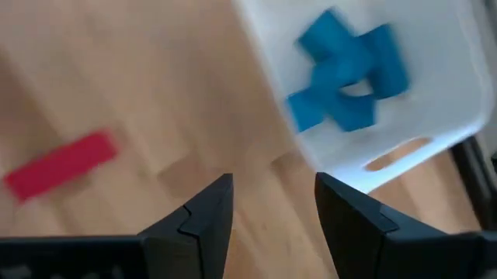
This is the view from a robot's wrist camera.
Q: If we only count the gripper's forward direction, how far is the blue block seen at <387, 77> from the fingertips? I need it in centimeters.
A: about 13.5 cm
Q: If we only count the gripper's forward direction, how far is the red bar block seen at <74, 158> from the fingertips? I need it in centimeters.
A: about 7.9 cm
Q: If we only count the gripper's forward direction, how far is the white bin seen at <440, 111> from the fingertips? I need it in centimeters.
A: about 10.7 cm
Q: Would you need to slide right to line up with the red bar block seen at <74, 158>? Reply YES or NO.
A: NO
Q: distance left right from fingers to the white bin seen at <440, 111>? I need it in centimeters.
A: 14.5 cm right
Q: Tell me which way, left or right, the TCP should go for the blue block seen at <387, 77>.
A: right
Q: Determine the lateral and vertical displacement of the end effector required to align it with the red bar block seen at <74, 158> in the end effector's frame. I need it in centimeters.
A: 14.9 cm left and 2.5 cm down
